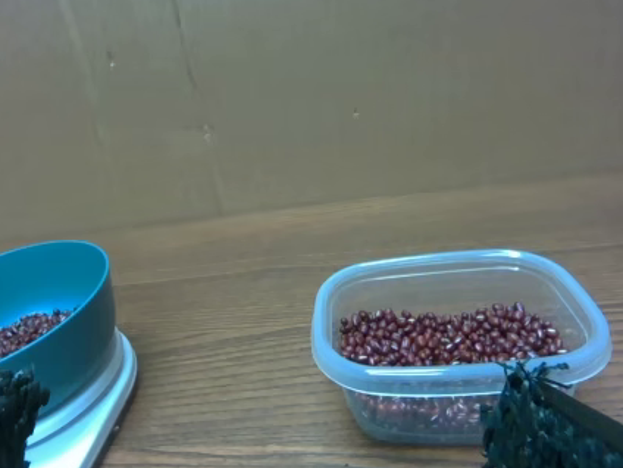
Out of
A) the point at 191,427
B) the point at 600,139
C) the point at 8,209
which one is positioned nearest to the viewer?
the point at 191,427

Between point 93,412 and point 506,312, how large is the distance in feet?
0.956

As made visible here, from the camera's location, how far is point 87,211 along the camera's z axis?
2.170ft

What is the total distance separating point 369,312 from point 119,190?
44.4cm

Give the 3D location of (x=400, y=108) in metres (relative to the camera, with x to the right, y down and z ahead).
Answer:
(0.106, -0.152, 0.582)

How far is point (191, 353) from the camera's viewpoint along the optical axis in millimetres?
399

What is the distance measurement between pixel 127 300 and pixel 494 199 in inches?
17.02

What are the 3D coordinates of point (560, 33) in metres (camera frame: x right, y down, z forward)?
(0.272, -0.220, 0.539)

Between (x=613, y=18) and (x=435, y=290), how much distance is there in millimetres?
402

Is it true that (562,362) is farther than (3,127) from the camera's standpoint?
No

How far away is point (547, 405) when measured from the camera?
0.276 feet

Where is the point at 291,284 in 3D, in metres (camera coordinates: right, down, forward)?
(-0.021, 0.050, 0.474)

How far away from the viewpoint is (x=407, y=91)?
1.879ft

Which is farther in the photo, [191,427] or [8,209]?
[8,209]

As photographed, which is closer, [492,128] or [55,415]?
[55,415]

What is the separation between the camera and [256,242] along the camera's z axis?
1.864 ft

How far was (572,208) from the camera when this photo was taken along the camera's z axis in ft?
1.750

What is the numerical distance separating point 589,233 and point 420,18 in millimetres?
286

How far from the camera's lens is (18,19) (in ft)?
1.806

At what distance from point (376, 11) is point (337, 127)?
0.454 ft

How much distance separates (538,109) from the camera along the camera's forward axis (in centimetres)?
57.6

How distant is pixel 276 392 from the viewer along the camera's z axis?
1.148ft

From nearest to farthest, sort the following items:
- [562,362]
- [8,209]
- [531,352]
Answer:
1. [562,362]
2. [531,352]
3. [8,209]
